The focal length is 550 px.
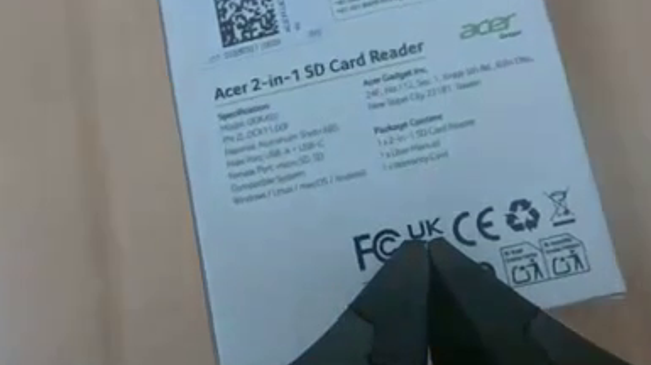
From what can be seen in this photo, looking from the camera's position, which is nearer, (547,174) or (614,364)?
(614,364)

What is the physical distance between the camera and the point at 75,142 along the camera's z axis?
0.447 ft

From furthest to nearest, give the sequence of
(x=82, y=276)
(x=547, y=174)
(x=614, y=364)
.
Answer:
(x=82, y=276) > (x=547, y=174) > (x=614, y=364)

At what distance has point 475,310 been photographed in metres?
0.074

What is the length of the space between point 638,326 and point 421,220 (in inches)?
2.03

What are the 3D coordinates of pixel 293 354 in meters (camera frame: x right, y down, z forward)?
(-0.006, 0.033, 0.109)

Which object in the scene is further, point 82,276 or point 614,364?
point 82,276

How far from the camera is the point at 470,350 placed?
72mm

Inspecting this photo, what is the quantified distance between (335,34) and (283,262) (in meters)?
0.048

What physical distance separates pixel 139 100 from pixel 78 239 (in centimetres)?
3.5

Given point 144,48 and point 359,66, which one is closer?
point 359,66

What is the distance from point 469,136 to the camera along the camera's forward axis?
4.17 inches

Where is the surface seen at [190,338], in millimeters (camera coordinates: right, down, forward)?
(-29, 34, 123)

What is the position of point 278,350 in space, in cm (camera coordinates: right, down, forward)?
(-0.9, 3.3, 11.0)

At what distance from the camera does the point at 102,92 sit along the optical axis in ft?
0.450

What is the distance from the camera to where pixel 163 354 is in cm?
12.5

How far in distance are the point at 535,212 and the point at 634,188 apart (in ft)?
0.100

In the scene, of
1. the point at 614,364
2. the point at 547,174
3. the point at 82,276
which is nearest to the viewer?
the point at 614,364

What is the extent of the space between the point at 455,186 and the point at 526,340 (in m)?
0.044

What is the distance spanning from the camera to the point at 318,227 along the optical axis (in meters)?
0.110

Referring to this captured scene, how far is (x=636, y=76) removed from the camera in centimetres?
11.7

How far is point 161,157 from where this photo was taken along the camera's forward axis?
0.131 metres
